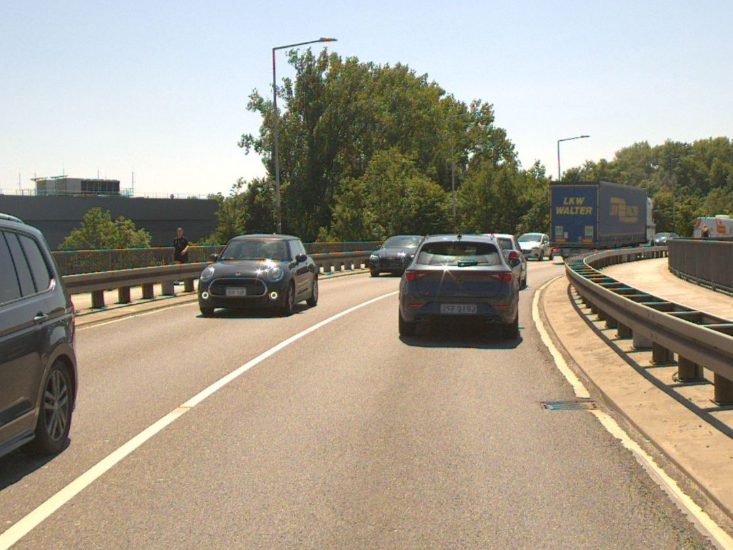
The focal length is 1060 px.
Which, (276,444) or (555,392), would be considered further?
(555,392)

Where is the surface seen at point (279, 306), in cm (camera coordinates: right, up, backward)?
(-161, -55, -1970)

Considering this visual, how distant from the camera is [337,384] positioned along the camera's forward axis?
1069 centimetres

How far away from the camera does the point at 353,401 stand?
9597 millimetres

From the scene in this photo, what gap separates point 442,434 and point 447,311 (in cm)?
611

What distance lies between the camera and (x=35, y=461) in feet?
23.8

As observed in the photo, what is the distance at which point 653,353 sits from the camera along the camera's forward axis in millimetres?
11902

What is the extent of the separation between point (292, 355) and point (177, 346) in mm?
2151

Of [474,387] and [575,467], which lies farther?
[474,387]

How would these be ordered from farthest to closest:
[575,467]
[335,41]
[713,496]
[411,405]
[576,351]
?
[335,41] > [576,351] > [411,405] > [575,467] > [713,496]

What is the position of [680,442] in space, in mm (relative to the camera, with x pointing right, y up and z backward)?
(2182, -1103, -7307)

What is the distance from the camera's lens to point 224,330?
645 inches

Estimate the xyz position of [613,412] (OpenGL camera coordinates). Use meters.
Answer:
(2.08, -1.10, -8.91)

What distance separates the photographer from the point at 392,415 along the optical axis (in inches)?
353

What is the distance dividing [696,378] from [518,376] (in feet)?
6.63

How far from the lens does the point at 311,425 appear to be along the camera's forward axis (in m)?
8.49

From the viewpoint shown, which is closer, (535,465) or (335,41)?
(535,465)

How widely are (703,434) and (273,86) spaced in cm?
3591

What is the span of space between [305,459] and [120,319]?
12049mm

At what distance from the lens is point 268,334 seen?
15.8 meters

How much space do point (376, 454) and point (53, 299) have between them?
2416 millimetres

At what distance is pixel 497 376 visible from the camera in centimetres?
1128

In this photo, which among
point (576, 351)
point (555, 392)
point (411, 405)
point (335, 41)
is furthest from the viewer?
point (335, 41)
